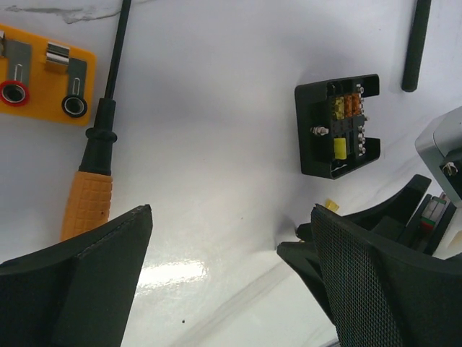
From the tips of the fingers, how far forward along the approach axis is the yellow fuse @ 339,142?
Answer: about 10.1cm
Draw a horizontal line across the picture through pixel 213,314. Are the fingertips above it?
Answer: yes
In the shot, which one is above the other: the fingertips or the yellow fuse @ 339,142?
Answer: the yellow fuse @ 339,142
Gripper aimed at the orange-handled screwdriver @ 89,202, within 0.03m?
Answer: no
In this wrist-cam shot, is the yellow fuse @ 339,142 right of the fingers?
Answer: yes
